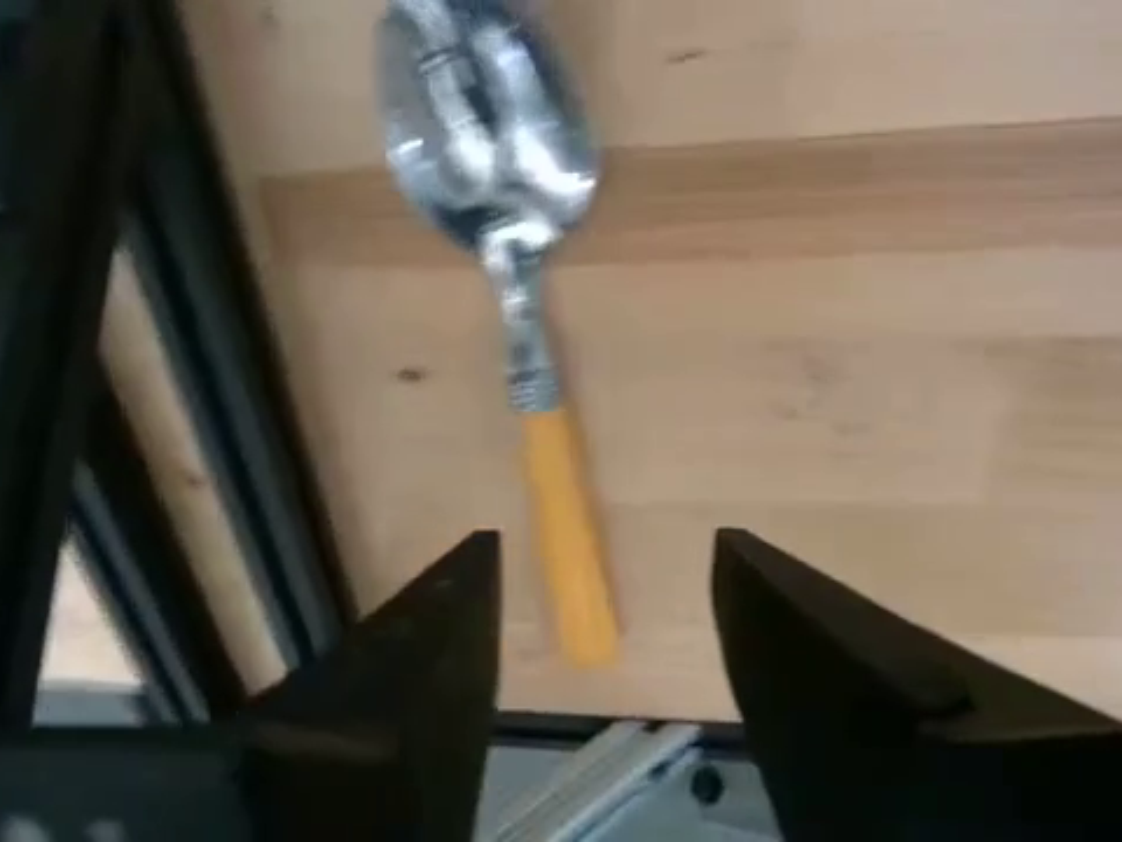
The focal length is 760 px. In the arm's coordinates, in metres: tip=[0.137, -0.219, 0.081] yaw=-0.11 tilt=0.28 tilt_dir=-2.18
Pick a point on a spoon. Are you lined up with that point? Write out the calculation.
Spoon: at (492, 155)
Spot straight below the gripper: (637, 289)
Offset right in the image ≈ -0.035 m
Offset up in the image ≈ 0.032 m
Image right, in the arm's axes = (cos(yaw), sin(yaw)) = (cos(-0.11), sin(-0.11)) = (0.994, -0.110)
Image up, in the arm's axes = (-sin(yaw), cos(yaw)) = (0.110, 0.994)
Move = offset right × image right + offset up × image up = -0.035 × (0.994, -0.110) + 0.032 × (0.110, 0.994) = (-0.031, 0.036) m
New position = tip + move = (0.137, -0.219) + (-0.031, 0.036) = (0.106, -0.183) m
Distance to move = √((-0.031)² + 0.036²) = 0.048 m
Lined up (within 0.02 m)? 0.048 ≥ 0.02, so no
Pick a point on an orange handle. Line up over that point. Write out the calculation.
Orange handle: at (552, 452)
Spot straight below the gripper: (637, 289)
Offset right in the image ≈ -0.021 m
Offset up in the image ≈ -0.051 m
Image right, in the arm's axes = (cos(yaw), sin(yaw)) = (cos(-0.11), sin(-0.11)) = (0.994, -0.110)
Image up, in the arm's axes = (-sin(yaw), cos(yaw)) = (0.110, 0.994)
Move = offset right × image right + offset up × image up = -0.021 × (0.994, -0.110) + (-0.051) × (0.110, 0.994) = (-0.026, -0.048) m
New position = tip + move = (0.137, -0.219) + (-0.026, -0.048) = (0.111, -0.267) m
Distance to move = √((-0.026)² + (-0.048)²) = 0.055 m
Lined up to begin with (within 0.02 m)? 0.055 ≥ 0.02, so no
